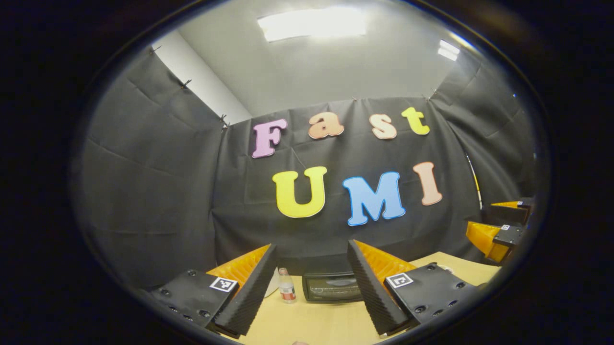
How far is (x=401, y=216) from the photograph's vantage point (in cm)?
76.2

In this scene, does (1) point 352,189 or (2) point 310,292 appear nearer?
(2) point 310,292

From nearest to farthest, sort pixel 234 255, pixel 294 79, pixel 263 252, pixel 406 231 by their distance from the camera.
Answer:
1. pixel 263 252
2. pixel 406 231
3. pixel 234 255
4. pixel 294 79

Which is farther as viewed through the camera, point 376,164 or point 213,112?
point 213,112

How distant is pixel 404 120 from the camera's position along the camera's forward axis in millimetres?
977

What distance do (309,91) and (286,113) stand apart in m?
1.634

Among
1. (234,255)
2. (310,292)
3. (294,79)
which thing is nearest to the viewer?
(310,292)

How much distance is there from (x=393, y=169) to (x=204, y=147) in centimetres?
140.8

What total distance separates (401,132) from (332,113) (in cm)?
56.9

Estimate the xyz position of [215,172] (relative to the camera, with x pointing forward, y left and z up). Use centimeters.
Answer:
(106.4, 73.4, 3.0)

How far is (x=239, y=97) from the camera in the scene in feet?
8.140

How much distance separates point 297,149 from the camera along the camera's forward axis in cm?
105.8

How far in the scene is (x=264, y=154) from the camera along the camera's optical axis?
43.49 inches

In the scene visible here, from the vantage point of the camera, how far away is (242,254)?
2.802 feet

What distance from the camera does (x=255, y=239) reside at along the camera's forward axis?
87.7 centimetres

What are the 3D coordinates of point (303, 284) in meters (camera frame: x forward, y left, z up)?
(0.456, 0.016, -0.479)

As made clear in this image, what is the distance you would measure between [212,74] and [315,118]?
2393 mm

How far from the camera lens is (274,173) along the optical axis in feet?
3.336

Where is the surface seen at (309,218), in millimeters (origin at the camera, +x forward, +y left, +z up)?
(876, -13, -284)

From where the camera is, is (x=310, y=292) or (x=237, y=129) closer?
(x=310, y=292)

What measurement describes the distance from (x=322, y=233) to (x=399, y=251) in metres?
0.502

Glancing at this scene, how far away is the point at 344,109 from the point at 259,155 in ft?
2.626

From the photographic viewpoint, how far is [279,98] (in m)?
2.578
